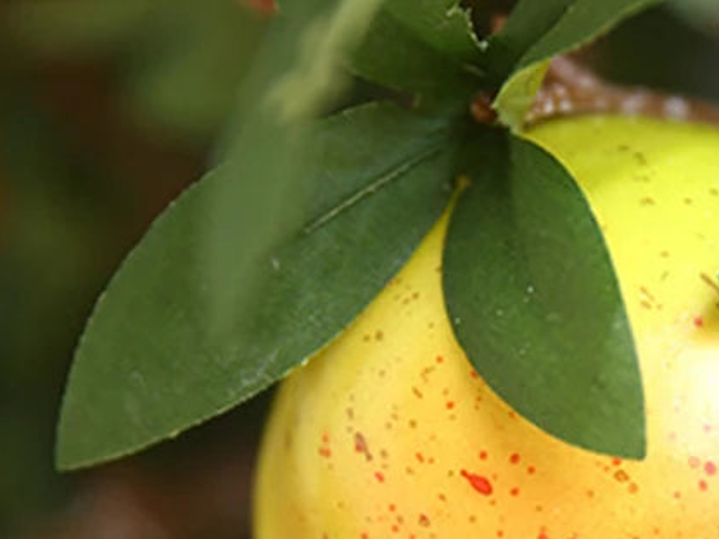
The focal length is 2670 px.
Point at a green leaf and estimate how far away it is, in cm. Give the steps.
Location: (282, 294)
Edge pixels: (57, 439), (451, 128)
Size in the image = √((451 - 57)² + (439 - 128)²) = 502 px
True size ≈ 3.9 cm
Depth = focal length × true size / size in the image = 2670 × 3.9 / 502 = 20.7 cm
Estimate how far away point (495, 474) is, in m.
0.203
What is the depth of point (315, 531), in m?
0.213
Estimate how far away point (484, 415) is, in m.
0.203
